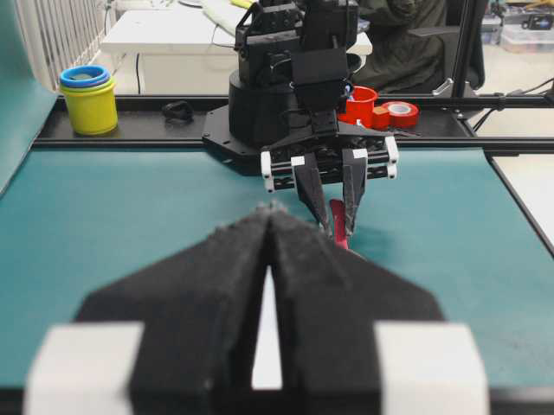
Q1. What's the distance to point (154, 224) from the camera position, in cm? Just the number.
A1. 66.0

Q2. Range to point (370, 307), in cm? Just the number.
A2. 6.7

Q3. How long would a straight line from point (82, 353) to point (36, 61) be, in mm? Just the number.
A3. 951

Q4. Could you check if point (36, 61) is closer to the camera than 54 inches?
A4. Yes.

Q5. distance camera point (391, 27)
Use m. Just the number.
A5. 1.708

